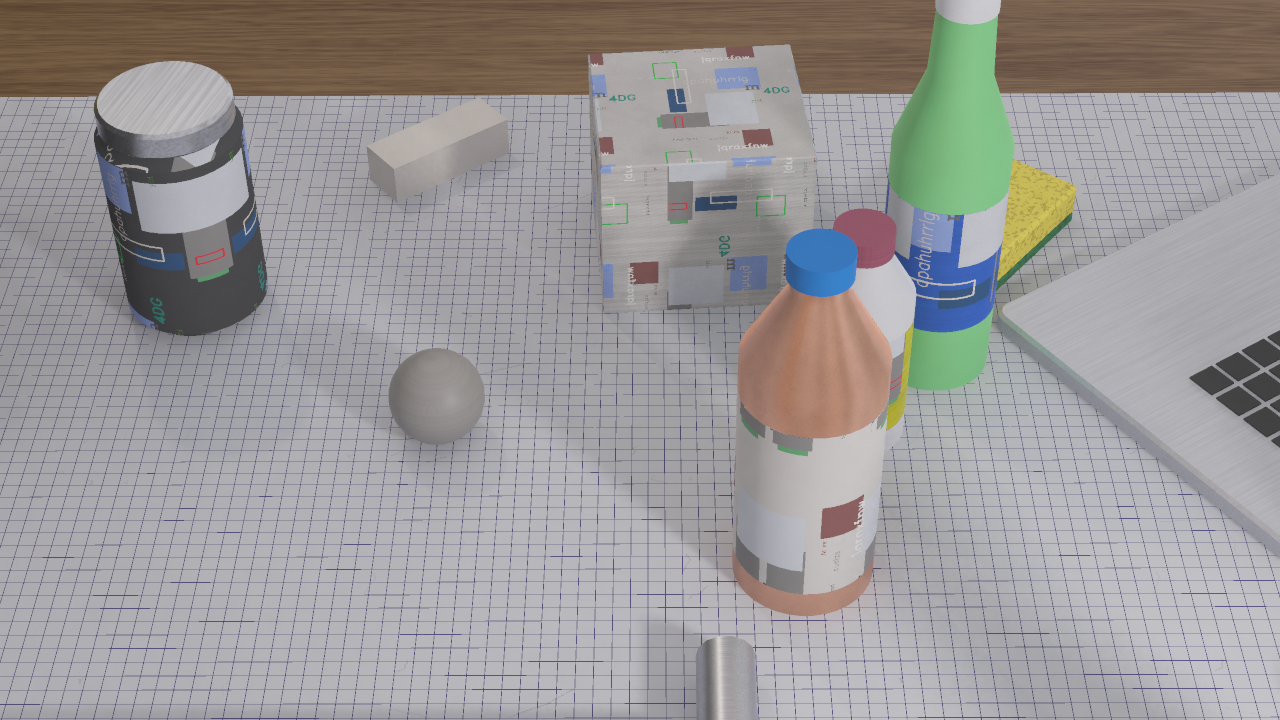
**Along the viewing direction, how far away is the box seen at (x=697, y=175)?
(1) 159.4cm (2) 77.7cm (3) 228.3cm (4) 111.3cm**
4

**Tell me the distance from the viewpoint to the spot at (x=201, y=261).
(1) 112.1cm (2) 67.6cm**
1

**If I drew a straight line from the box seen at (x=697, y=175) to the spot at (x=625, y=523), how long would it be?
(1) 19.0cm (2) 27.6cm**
1

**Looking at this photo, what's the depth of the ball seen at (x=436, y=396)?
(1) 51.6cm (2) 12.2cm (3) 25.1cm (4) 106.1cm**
4

